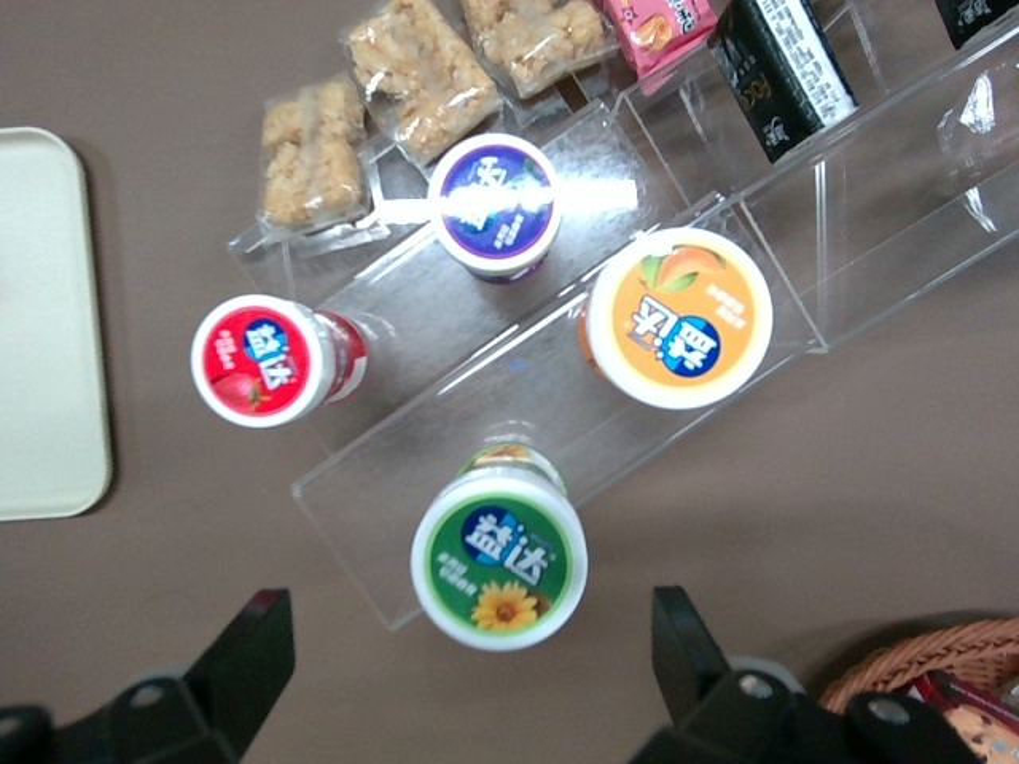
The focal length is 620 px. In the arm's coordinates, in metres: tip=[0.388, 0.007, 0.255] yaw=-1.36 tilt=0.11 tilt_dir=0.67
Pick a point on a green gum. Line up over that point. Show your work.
Green gum: at (497, 557)
Where the gripper would land: (491, 553)
Gap right in the picture ≈ 0.002 m
Gap up in the picture ≈ -0.001 m
Picture right, in the arm's axes = (cos(yaw), sin(yaw)) = (cos(-1.36), sin(-1.36)) = (0.209, -0.978)
Picture up, in the arm's axes = (-sin(yaw), cos(yaw)) = (0.978, 0.209)
Move = gap right × picture right + gap up × picture up = 0.002 × (0.209, -0.978) + (-0.001) × (0.978, 0.209) = (-0.001, -0.002) m
Goal = tip + move = (0.388, 0.007) + (-0.001, -0.002) = (0.387, 0.005) m
Distance to move = √((-0.001)² + (-0.002)²) = 0.002 m
Lined up to begin with (within 0.02 m)? 0.002 < 0.02, so yes
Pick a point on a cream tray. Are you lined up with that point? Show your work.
Cream tray: at (46, 327)
Where the gripper would land: (491, 553)
Gap right in the picture ≈ -0.332 m
Gap up in the picture ≈ 0.093 m
Picture right, in the arm's axes = (cos(yaw), sin(yaw)) = (cos(-1.36), sin(-1.36)) = (0.209, -0.978)
Picture up, in the arm's axes = (-sin(yaw), cos(yaw)) = (0.978, 0.209)
Move = gap right × picture right + gap up × picture up = -0.332 × (0.209, -0.978) + 0.093 × (0.978, 0.209) = (0.022, 0.344) m
Goal = tip + move = (0.388, 0.007) + (0.022, 0.344) = (0.410, 0.351) m
Distance to move = √(0.022² + 0.344²) = 0.345 m
Lined up (within 0.02 m)? 0.345 ≥ 0.02, so no
